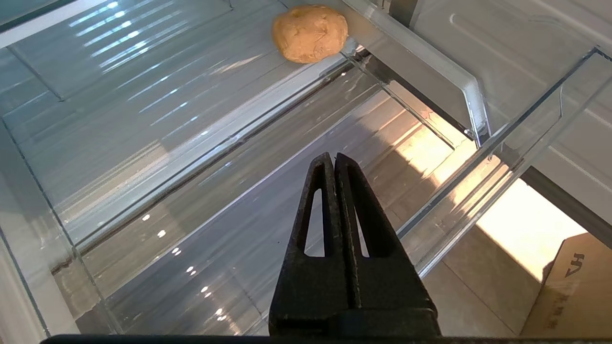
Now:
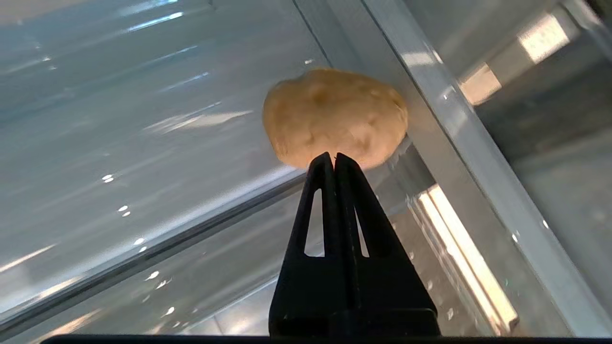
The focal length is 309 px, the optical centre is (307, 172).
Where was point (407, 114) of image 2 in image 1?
[346, 21]
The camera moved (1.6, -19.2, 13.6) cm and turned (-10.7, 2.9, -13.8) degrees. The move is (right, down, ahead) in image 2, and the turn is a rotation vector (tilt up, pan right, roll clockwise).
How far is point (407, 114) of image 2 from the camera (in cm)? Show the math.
In image 1: (346, 21)
Lens distortion: small
With the camera's turn undone = (346, 21) rotated by (10.7, -2.9, 13.8) degrees = (380, -42)
Parallax in y = -42 − 114 = -156 px
Pixels from centre = -42 − 172 = -214 px
Depth = (focal length × move down − pixels from centre × move ahead) ÷ parallax = (309 × (-19.2) − (-214) × 13.6) ÷ (-156) = (-5932.8 − (-2910.4)) ÷ (-156) = -3022.4 ÷ (-156) = 19.4 cm
